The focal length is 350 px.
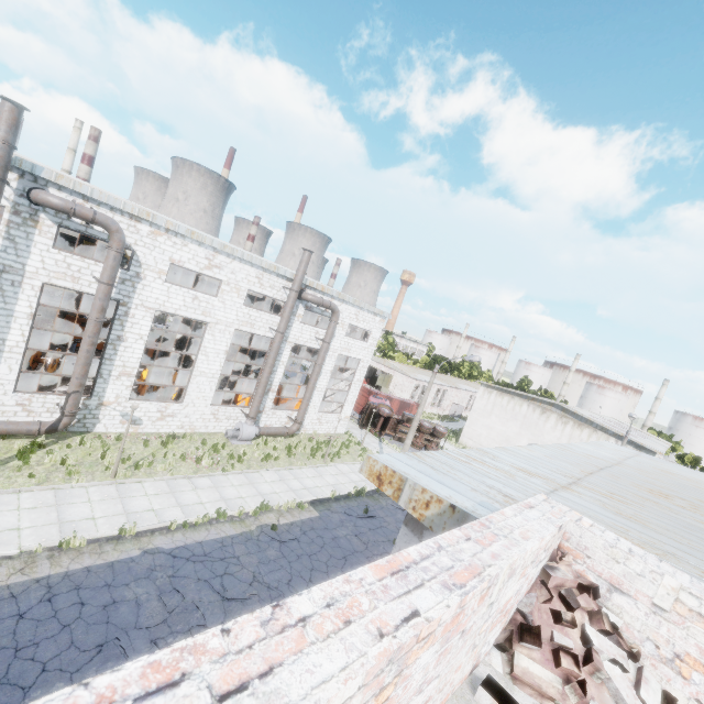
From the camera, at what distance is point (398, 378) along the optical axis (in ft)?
167

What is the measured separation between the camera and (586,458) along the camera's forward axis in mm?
10492

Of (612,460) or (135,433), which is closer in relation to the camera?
(612,460)

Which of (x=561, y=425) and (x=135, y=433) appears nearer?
(x=135, y=433)

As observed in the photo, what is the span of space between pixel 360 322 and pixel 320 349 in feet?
15.9

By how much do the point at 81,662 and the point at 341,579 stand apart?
11.7 meters

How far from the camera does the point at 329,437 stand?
2884 cm

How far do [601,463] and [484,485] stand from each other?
7.74m

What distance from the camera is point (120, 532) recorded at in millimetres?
12422

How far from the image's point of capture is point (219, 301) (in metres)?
20.3

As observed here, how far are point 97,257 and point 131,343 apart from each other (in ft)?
57.7

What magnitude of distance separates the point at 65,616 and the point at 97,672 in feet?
6.17

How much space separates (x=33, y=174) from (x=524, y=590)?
1982 centimetres

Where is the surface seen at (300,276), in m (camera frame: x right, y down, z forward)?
(-3.19, -4.71, 21.98)

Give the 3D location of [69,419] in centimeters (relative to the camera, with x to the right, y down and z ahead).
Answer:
(-1290, 309, 1609)

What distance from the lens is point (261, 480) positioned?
1917 cm

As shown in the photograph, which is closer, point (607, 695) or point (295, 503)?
point (607, 695)

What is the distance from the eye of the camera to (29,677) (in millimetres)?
7855

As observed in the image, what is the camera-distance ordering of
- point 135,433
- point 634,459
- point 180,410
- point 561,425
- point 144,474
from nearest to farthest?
point 634,459
point 144,474
point 135,433
point 180,410
point 561,425

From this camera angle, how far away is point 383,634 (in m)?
1.14

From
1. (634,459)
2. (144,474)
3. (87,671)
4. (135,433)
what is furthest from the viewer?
(135,433)

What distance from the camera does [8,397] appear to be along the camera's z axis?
15.4 m

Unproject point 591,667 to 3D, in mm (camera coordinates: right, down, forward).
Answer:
(1484, 1955, 2184)
